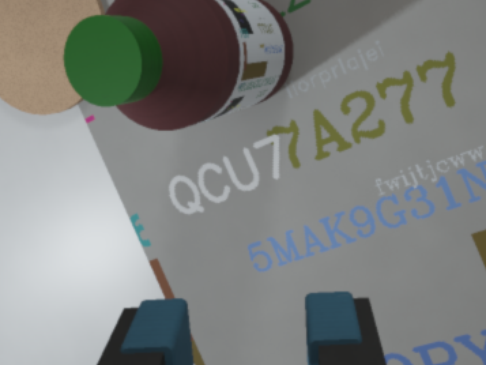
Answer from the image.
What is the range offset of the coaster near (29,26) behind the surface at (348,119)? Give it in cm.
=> About 5.5 centimetres.
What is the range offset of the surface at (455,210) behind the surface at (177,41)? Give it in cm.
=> About 7.5 centimetres.
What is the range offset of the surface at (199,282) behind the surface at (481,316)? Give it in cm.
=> About 5.9 centimetres.
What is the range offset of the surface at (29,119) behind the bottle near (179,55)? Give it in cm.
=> About 16.0 centimetres.
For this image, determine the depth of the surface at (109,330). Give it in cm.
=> About 37.2 centimetres.
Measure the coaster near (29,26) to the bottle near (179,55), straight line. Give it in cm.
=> About 17.8 centimetres.
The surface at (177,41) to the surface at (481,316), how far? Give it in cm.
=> About 20.2 centimetres.
